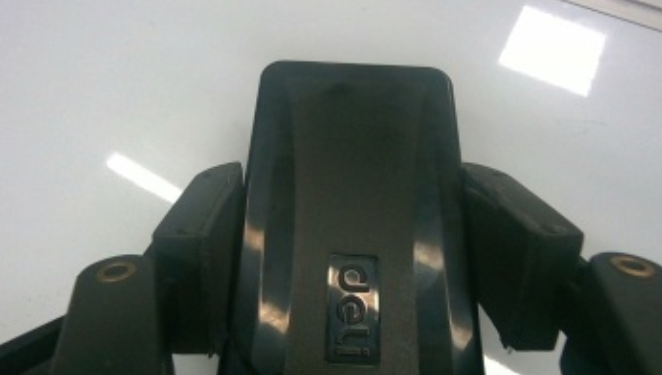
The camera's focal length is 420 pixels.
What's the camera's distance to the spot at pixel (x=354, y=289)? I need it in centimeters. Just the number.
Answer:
7.8
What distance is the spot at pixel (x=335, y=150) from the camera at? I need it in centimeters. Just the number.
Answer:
9.3
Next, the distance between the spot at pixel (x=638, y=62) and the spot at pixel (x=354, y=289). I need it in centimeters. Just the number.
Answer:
14.7
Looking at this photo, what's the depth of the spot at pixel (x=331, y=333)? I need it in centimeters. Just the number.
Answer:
7.3
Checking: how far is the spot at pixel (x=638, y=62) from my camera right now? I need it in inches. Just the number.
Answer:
6.1
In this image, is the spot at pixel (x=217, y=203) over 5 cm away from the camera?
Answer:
Yes.
